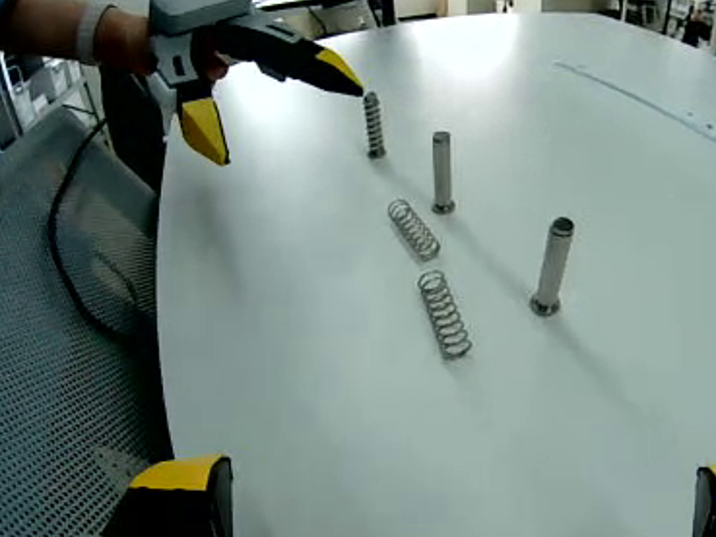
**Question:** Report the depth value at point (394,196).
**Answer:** Its depth is about 31.1 cm.

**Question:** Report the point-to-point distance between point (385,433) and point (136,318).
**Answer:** Somewhere around 21.9 cm.

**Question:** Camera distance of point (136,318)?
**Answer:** The depth is 28.8 cm.

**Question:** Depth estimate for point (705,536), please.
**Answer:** Close to 5.2 cm.

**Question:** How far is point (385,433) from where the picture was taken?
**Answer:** Its depth is about 17.8 cm.

